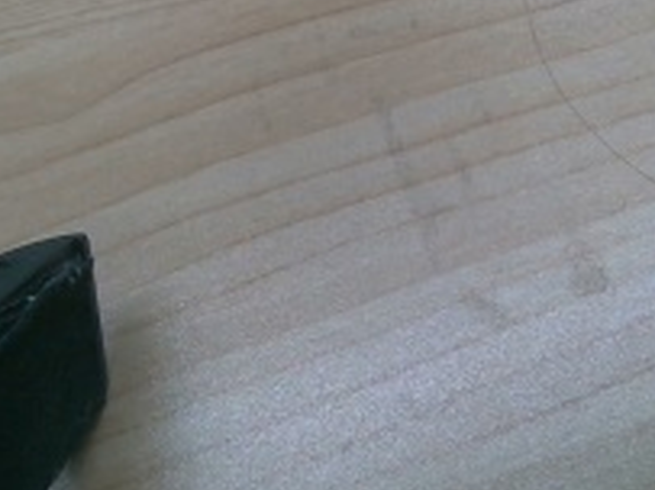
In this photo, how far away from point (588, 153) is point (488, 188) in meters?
0.02

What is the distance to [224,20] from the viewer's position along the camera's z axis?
0.13m

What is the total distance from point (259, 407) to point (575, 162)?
6.2 cm

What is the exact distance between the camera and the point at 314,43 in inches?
4.83

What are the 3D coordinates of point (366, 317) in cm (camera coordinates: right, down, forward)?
(0.6, 1.0, 10.2)

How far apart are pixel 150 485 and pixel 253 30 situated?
3.03 inches

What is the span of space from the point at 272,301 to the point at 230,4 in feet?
0.19

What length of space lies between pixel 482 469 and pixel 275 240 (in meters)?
0.04

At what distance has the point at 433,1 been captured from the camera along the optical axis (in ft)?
0.41

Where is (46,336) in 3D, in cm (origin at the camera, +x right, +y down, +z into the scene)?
(-2.9, 1.0, 7.5)

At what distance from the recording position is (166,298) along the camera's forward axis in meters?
0.10

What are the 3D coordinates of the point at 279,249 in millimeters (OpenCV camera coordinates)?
(-7, 1, 107)

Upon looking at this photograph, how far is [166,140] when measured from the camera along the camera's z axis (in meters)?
0.12

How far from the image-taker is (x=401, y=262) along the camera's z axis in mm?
105

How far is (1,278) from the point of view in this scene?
0.07m

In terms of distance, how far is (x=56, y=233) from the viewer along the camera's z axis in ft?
0.36

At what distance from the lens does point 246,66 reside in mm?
122
